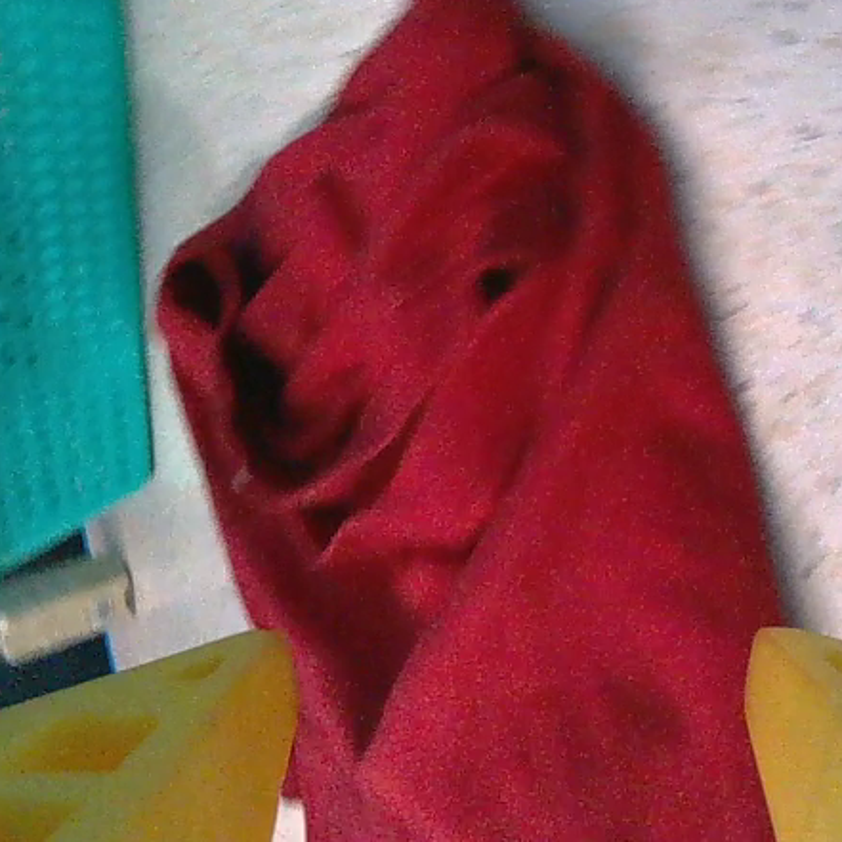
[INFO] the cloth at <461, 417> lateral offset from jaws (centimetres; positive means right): -1.2
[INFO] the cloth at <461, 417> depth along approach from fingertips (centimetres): 8.0
